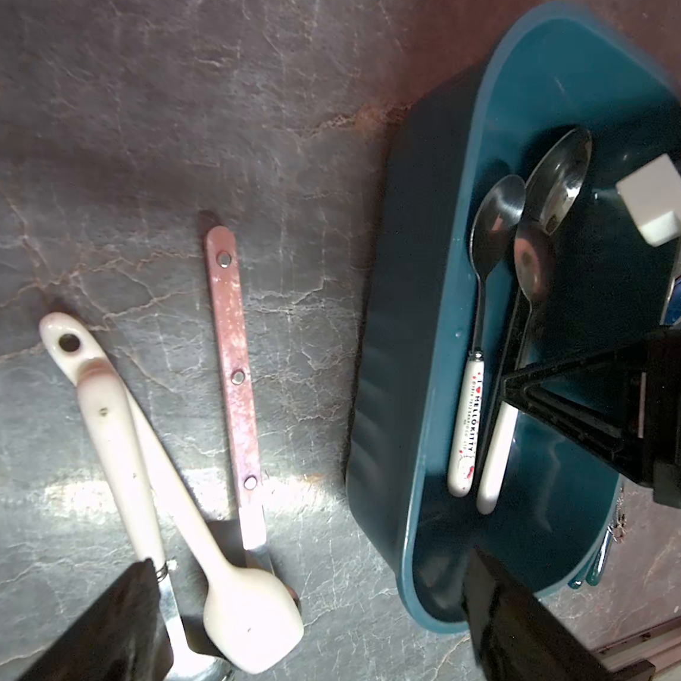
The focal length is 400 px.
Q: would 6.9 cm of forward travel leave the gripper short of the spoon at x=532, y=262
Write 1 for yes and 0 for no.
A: 1
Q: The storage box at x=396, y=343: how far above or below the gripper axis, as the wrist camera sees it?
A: up: 1.3 cm
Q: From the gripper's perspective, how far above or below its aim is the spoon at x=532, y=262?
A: up: 2.5 cm
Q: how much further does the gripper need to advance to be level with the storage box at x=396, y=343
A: 9.2 cm
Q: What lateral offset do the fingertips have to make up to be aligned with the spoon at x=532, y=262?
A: right: 12.9 cm
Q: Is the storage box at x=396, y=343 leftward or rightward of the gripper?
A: right
